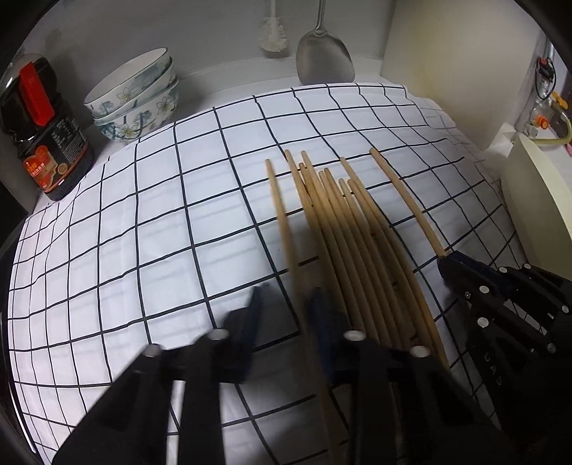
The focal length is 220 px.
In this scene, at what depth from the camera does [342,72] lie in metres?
0.234

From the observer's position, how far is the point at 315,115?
21.7 cm

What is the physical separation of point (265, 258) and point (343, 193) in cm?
8.2

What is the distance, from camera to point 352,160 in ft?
0.624

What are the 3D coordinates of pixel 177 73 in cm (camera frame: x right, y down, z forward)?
(-16.2, -24.6, 22.8)

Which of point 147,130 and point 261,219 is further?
point 147,130

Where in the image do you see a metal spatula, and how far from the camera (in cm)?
[324, 57], 21.6 cm

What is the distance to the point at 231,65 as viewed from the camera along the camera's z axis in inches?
10.01

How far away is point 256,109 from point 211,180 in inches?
4.01

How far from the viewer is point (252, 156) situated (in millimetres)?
189

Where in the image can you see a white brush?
[274, 36]

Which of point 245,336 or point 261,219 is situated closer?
point 245,336

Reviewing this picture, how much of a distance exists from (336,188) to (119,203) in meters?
0.197

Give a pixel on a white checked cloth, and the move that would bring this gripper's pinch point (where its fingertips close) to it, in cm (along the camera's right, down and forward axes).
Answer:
(143, 233), offset (-11.3, -3.9, 1.8)

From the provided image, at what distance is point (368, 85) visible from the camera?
237 millimetres

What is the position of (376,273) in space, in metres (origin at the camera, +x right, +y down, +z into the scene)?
(0.060, 0.023, 0.135)

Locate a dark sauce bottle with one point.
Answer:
(43, 125)

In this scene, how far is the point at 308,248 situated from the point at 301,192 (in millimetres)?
47

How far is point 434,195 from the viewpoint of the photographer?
174 millimetres

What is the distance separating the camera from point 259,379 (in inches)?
4.14

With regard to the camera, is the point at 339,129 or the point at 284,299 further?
the point at 339,129
